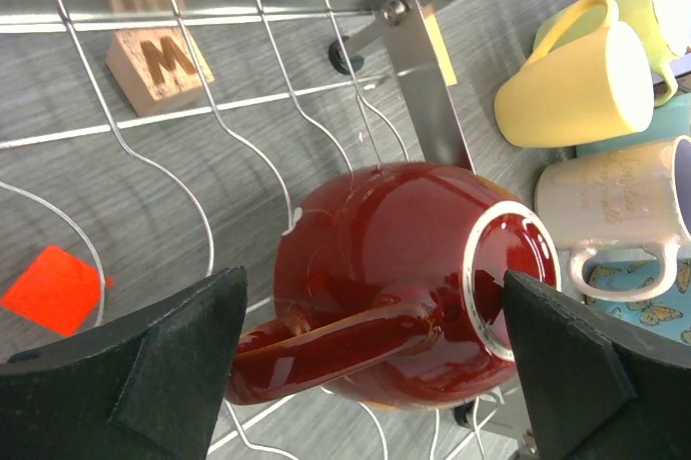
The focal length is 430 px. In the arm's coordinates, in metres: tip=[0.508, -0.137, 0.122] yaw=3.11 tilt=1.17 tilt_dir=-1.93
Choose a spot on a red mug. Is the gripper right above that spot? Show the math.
Red mug: at (397, 250)
Going straight down, the gripper lands at: (373, 274)
Offset right in the image ≈ -0.001 m
Offset up in the image ≈ 0.007 m
Image right, in the arm's axes = (cos(yaw), sin(yaw)) = (cos(3.11), sin(3.11)) = (-1.000, 0.032)
Image up, in the arm's axes = (-sin(yaw), cos(yaw)) = (-0.032, -1.000)
Move = offset right × image right + offset up × image up = -0.001 × (-1.000, 0.032) + 0.007 × (-0.032, -1.000) = (0.001, -0.007) m
Goal = tip + move = (0.508, -0.137) + (0.001, -0.007) = (0.509, -0.144) m
Distance to move = √(0.001² + (-0.007)²) = 0.007 m
Lined up (within 0.02 m)? 0.007 < 0.02, so yes
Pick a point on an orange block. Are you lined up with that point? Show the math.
Orange block: at (51, 290)
Going straight down, the gripper lands at: (373, 274)
Offset right in the image ≈ -0.088 m
Offset up in the image ≈ -0.006 m
Image right, in the arm's axes = (cos(yaw), sin(yaw)) = (cos(3.11), sin(3.11)) = (-1.000, 0.032)
Image up, in the arm's axes = (-sin(yaw), cos(yaw)) = (-0.032, -1.000)
Move = offset right × image right + offset up × image up = -0.088 × (-1.000, 0.032) + (-0.006) × (-0.032, -1.000) = (0.088, 0.003) m
Goal = tip + move = (0.508, -0.137) + (0.088, 0.003) = (0.596, -0.134) m
Distance to move = √(0.088² + 0.003²) = 0.088 m
Lined up (within 0.02 m)? 0.088 ≥ 0.02, so no
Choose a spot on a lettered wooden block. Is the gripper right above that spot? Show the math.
Lettered wooden block: at (159, 68)
Going straight down, the gripper lands at: (373, 274)
Offset right in the image ≈ -0.062 m
Offset up in the image ≈ 0.087 m
Image right, in the arm's axes = (cos(yaw), sin(yaw)) = (cos(3.11), sin(3.11)) = (-1.000, 0.032)
Image up, in the arm's axes = (-sin(yaw), cos(yaw)) = (-0.032, -1.000)
Move = offset right × image right + offset up × image up = -0.062 × (-1.000, 0.032) + 0.087 × (-0.032, -1.000) = (0.059, -0.089) m
Goal = tip + move = (0.508, -0.137) + (0.059, -0.089) = (0.567, -0.226) m
Distance to move = √(0.059² + (-0.089)²) = 0.107 m
Lined up (within 0.02 m)? 0.107 ≥ 0.02, so no
